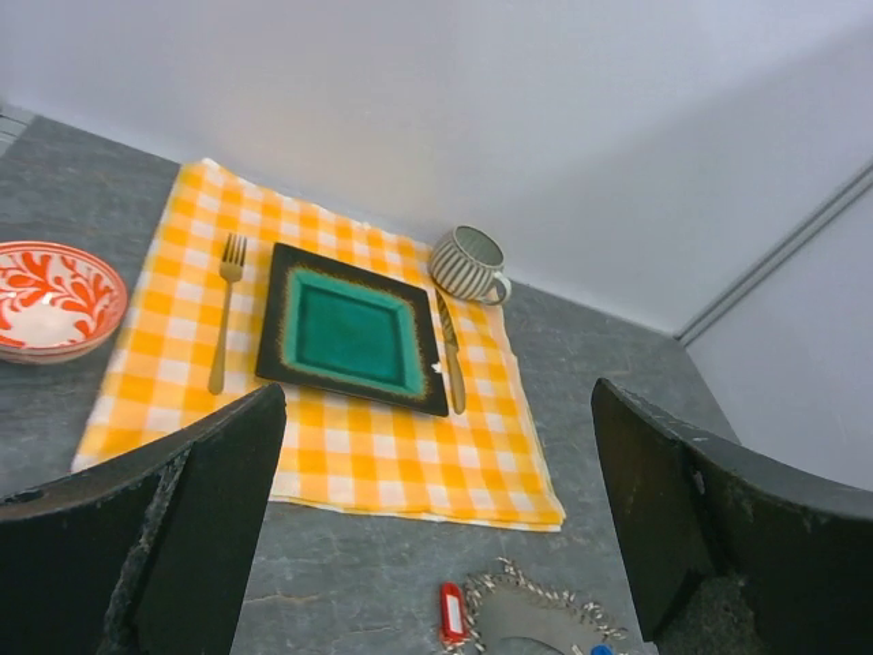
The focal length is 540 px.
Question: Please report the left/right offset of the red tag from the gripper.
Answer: Looks like 0.9 centimeters to the right.

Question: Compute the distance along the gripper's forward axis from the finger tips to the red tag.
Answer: 0.5 centimeters along the approach axis.

